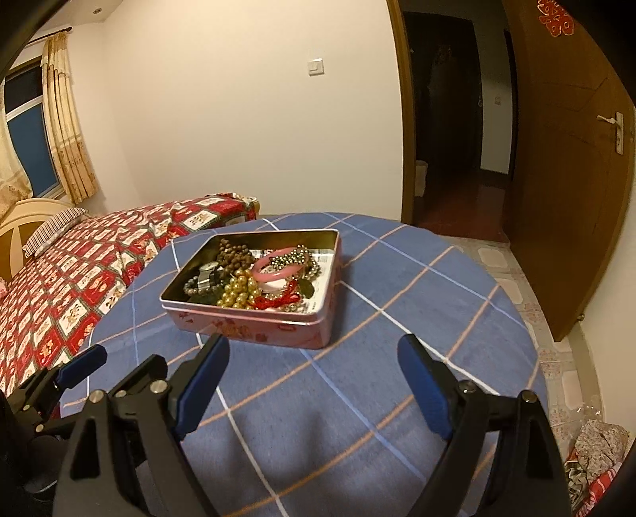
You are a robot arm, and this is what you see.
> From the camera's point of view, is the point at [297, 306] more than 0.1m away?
Yes
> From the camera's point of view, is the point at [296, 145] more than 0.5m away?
Yes
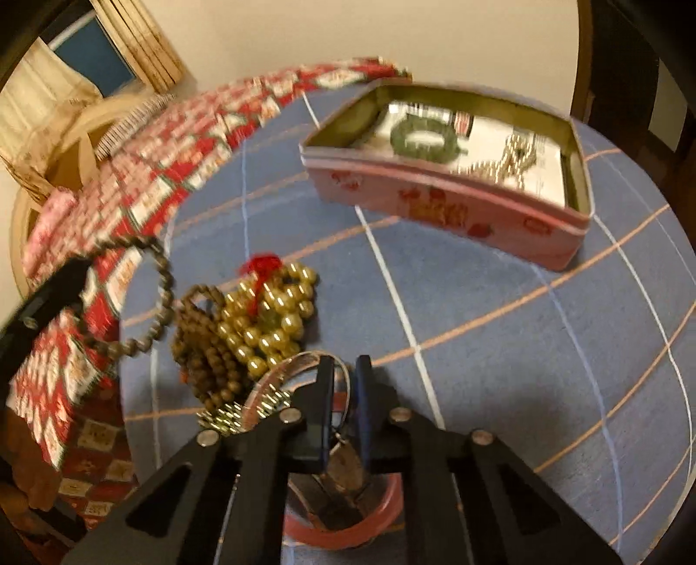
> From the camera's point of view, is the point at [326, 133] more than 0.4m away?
No
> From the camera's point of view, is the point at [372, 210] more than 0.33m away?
No
